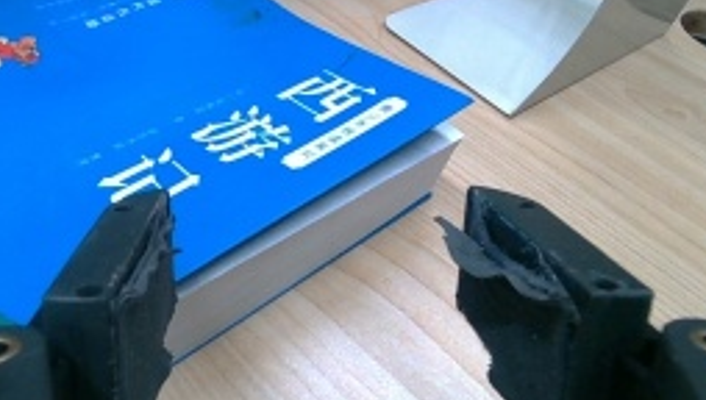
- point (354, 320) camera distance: 19 centimeters
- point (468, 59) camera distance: 29 centimeters
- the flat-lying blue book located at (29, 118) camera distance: 18 centimeters
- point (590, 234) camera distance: 23 centimeters
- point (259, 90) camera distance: 20 centimeters
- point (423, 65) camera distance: 29 centimeters
